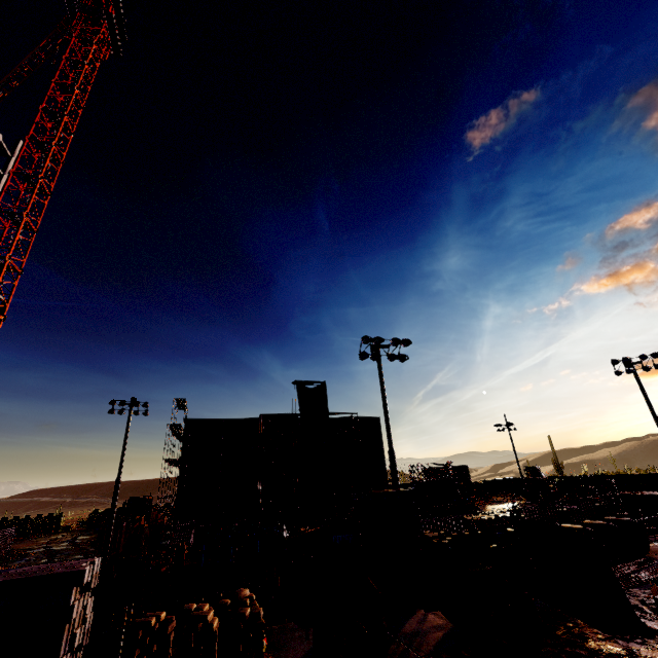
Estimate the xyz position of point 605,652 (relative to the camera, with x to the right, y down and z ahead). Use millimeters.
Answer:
(7230, 8469, 8617)

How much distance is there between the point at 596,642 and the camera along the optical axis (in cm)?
933

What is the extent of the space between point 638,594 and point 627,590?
1.37ft

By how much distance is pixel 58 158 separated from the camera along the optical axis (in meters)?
37.5

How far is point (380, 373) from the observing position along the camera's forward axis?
17.0 m

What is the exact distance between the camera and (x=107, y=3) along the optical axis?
157ft

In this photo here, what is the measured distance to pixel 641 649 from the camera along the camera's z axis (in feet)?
28.7

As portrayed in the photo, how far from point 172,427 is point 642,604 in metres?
43.5

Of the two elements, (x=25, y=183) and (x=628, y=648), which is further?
(x=25, y=183)

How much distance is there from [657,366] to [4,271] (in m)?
53.7

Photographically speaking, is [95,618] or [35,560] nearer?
[95,618]

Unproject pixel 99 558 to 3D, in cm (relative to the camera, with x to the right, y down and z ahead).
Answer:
(-721, 721, 1032)

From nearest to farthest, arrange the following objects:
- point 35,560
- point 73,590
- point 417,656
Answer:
point 73,590, point 417,656, point 35,560

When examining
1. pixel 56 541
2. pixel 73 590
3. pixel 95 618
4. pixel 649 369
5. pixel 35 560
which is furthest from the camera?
pixel 56 541

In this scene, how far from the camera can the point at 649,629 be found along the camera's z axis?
850 centimetres

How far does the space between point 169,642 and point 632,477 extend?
61.3m

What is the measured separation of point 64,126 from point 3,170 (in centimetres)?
2373

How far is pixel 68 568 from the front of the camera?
9188mm

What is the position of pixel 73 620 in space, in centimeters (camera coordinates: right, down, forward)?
(-687, 784, 884)

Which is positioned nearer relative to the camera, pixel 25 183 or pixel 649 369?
pixel 649 369

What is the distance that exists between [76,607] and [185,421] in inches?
1147

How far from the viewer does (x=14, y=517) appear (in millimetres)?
47938

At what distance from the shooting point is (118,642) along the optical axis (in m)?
18.8
